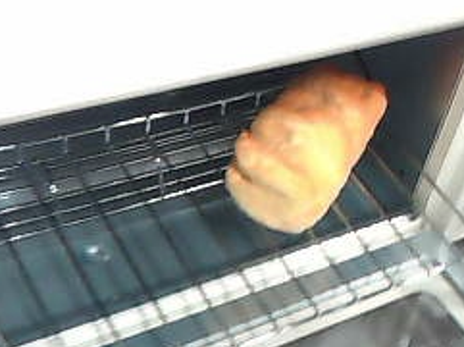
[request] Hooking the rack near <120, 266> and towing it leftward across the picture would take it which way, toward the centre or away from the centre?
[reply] away from the centre
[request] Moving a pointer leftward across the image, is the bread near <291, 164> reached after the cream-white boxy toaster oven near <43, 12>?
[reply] no
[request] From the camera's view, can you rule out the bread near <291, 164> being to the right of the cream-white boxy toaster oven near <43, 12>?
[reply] no
